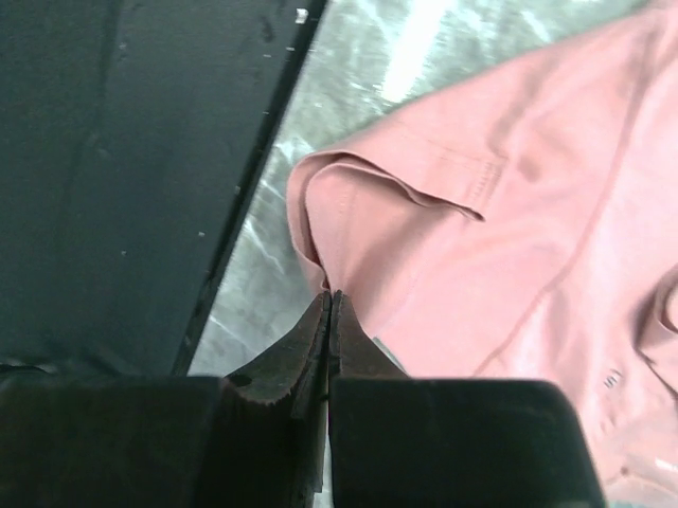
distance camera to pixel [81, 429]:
31 mm
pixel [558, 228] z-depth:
220 mm
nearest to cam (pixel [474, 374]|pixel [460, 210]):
Pixel [460, 210]
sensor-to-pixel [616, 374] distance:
264 mm
